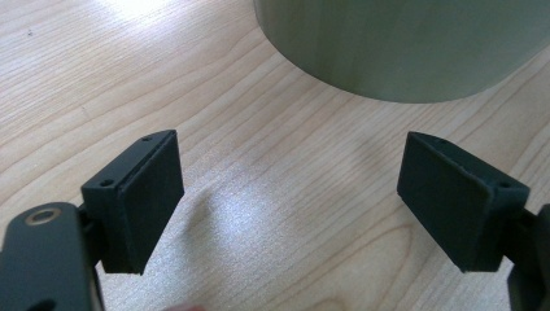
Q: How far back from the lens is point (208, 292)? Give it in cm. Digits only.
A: 10.0
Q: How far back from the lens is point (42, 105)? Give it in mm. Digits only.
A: 137
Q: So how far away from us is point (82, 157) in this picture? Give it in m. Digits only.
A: 0.125
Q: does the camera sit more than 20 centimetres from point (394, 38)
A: No
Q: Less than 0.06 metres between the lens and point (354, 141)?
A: No
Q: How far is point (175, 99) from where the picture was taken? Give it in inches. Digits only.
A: 5.5
